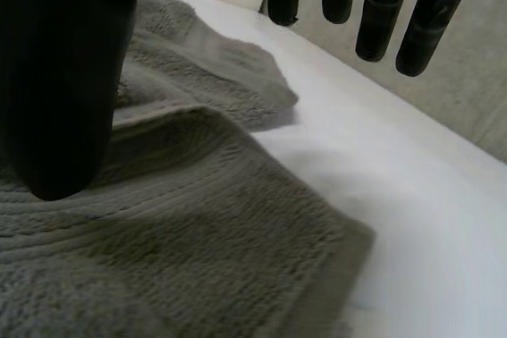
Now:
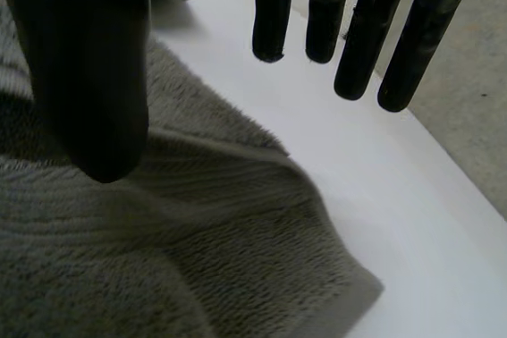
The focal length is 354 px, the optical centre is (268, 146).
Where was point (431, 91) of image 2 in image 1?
[350, 34]
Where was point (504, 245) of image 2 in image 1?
[446, 143]
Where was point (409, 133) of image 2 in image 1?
[339, 75]
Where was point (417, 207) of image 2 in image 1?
[359, 128]
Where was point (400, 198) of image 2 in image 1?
[341, 124]
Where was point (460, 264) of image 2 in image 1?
[409, 162]
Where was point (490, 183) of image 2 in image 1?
[422, 98]
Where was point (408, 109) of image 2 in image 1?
[335, 57]
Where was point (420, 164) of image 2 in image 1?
[355, 96]
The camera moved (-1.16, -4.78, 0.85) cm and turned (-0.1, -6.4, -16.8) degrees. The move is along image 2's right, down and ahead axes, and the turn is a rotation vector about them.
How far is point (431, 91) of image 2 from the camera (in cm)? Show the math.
Match in image 1: (350, 34)
Lens distortion: small
Corrected for the turn = (350, 34) rotated by (0.1, 6.4, 16.8) degrees = (423, 65)
Disparity in y = 65 - 91 = -26 px
Pixels from centre = 65 - 146 = -81 px
Depth = (focal length * move down - pixels from centre * move ahead) / disparity = (354 * (-4.78) - (-81) * 0.85) / (-26) = (-1692.12 - (-68.85)) / (-26) = -1623.27 / (-26) = 62.4 cm
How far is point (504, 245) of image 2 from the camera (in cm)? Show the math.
Match in image 1: (446, 143)
Lens distortion: small
Corrected for the turn = (446, 143) rotated by (0.1, 6.4, 16.8) degrees = (491, 203)
Disparity in y = 203 - 245 = -42 px
Pixels from centre = 203 - 146 = 57 px
Depth = (focal length * move down - pixels from centre * move ahead) / disparity = (354 * (-4.78) - 57 * 0.85) / (-42) = (-1692.12 - 48.45) / (-42) = -1740.57 / (-42) = 41.4 cm
